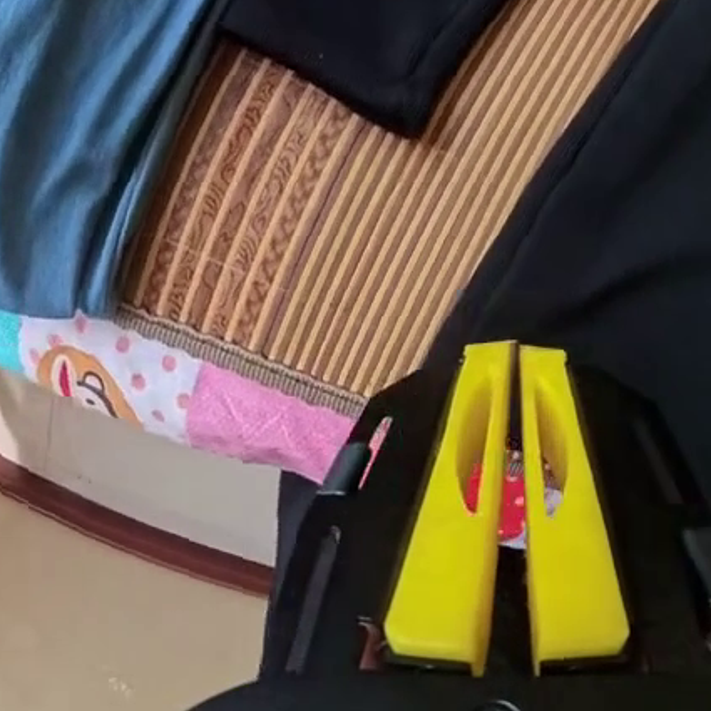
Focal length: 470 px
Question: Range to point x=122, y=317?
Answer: Maybe 29.5 centimetres.

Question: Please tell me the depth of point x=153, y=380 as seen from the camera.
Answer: Its depth is about 30.8 centimetres.

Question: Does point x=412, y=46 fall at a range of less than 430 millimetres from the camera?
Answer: yes

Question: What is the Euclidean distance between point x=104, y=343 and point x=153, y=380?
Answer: About 4.0 centimetres, straight-line.

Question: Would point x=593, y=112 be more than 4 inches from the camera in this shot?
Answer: yes

